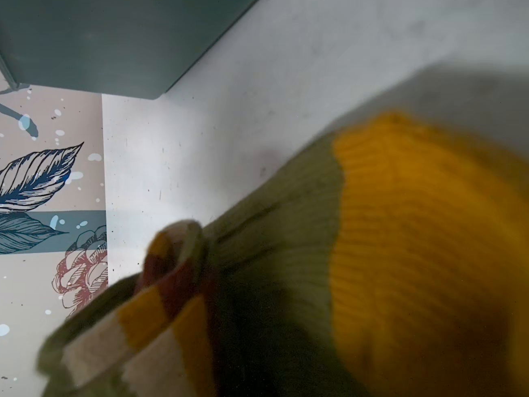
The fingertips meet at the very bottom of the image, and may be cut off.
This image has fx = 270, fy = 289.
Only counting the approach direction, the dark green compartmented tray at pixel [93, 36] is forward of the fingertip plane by 6.7 cm.
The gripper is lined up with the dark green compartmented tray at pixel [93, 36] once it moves 5.8 cm to the left and 10.4 cm up.
